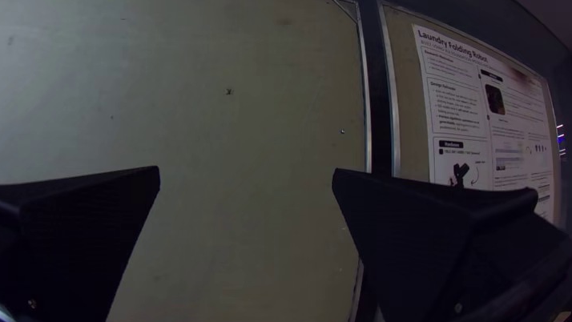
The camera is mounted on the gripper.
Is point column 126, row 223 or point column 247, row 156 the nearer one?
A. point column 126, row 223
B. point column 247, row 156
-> A
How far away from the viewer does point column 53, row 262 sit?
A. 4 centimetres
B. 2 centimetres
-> A
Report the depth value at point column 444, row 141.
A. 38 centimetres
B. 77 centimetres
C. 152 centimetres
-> B
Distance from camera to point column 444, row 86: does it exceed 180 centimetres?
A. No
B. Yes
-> A
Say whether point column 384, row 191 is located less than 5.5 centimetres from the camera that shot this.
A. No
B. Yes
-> A
